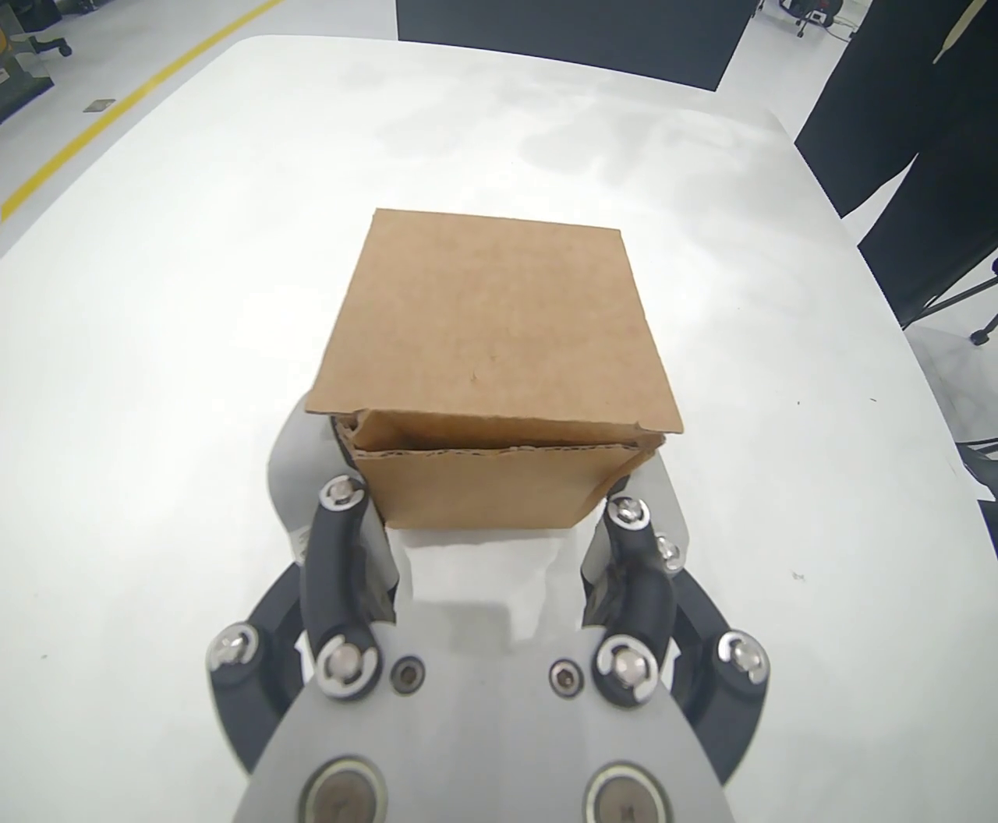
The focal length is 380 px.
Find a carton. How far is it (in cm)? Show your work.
Position in the image: (491, 349)
Opposite edges: (320, 364), (670, 386)
Span in pixels = √((670 - 320)² + (386 - 364)²) = 351 px
Physical span ≈ 8.1 cm
Distance = focal length × physical span / span in pixels = 380 × 8.1 / 351 = 8.8 cm
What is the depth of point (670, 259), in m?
0.241
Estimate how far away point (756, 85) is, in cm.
234.8
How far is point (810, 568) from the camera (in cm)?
15.4
